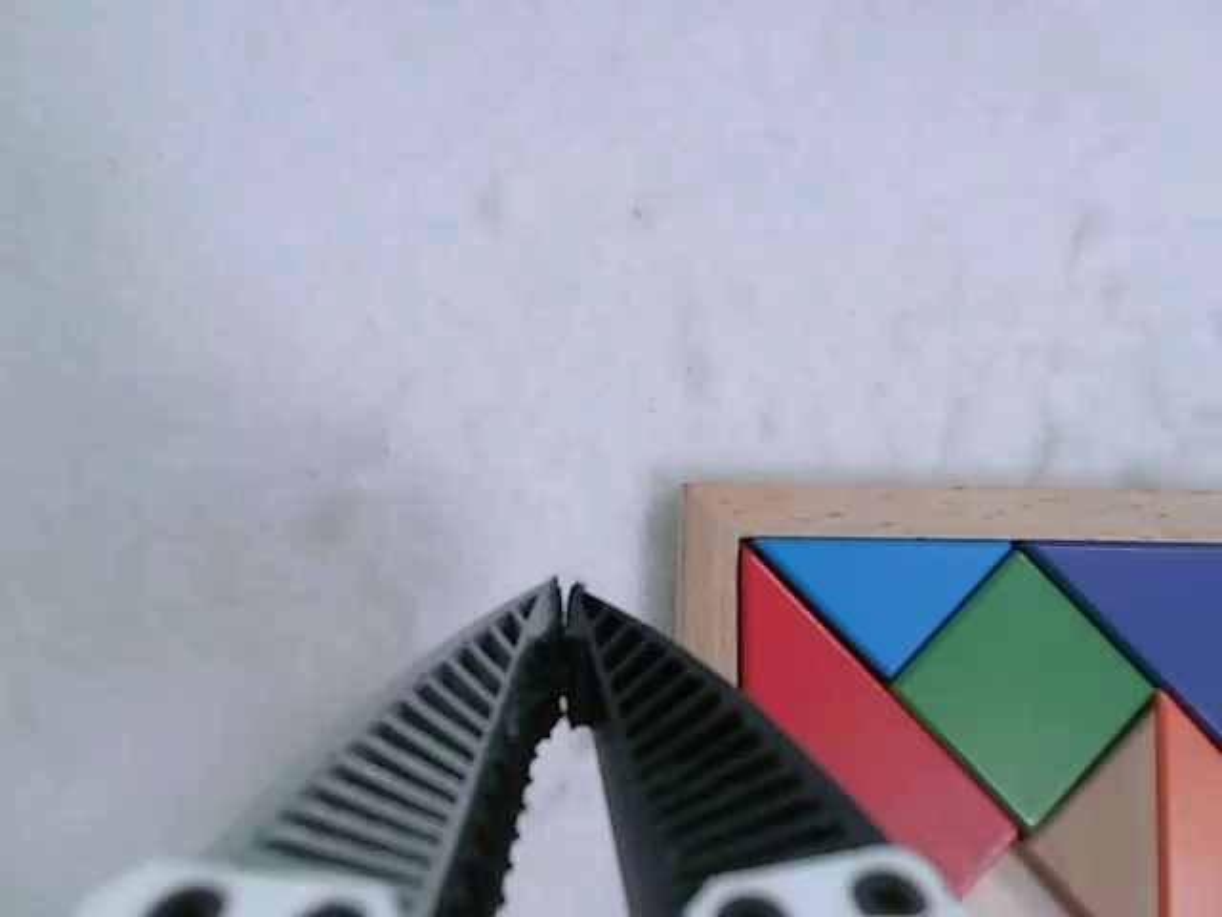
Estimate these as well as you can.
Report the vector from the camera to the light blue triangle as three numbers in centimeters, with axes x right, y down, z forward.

4.8, 2.3, 15.0

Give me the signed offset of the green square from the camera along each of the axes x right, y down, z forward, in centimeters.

7.1, 3.9, 14.9

